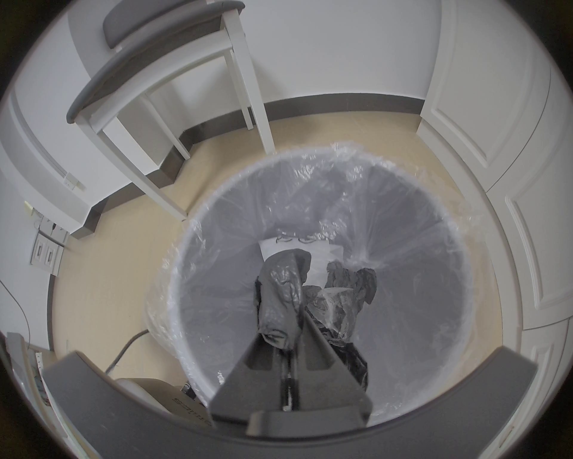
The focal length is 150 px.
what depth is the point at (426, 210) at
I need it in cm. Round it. About 10 cm.
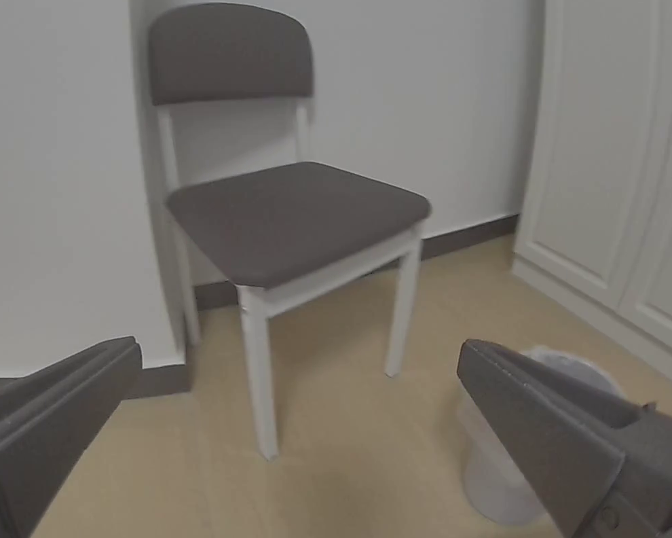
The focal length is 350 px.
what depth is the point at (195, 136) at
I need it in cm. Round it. About 73 cm.
